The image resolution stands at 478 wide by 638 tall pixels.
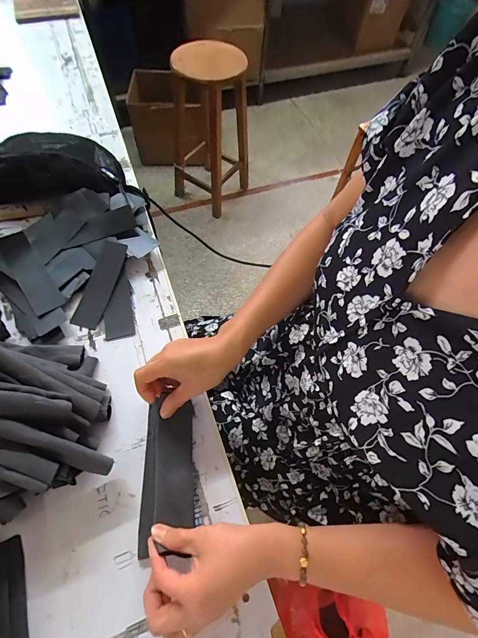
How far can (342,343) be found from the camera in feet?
0.908

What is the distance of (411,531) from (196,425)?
0.272 m

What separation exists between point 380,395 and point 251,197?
1688mm

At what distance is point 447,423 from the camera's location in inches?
7.94

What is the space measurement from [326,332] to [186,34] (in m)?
2.772

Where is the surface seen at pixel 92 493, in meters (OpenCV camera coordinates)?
(-0.181, 0.217, 0.396)

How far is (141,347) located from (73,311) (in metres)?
0.126

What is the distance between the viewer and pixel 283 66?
6.453 ft

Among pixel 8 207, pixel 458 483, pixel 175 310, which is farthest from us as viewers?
pixel 8 207

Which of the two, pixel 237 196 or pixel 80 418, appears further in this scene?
pixel 237 196

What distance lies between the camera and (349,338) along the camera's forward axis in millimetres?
269

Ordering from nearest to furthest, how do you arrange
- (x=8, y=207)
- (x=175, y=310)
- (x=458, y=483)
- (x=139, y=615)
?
(x=458, y=483)
(x=139, y=615)
(x=175, y=310)
(x=8, y=207)

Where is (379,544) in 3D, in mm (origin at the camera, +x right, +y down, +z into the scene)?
(142, 226, 321)

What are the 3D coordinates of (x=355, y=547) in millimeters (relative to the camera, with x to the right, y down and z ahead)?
(116, 228, 318)

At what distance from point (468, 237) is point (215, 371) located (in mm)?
281

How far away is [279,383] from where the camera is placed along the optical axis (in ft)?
1.502

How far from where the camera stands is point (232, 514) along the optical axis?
0.392 meters

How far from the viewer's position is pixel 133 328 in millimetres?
504

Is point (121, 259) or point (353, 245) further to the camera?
point (121, 259)

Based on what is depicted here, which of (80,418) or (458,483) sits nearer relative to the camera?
(458,483)

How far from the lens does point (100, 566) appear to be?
364mm

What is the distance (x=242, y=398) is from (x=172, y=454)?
0.192 meters

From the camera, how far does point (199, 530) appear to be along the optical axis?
13.20 inches
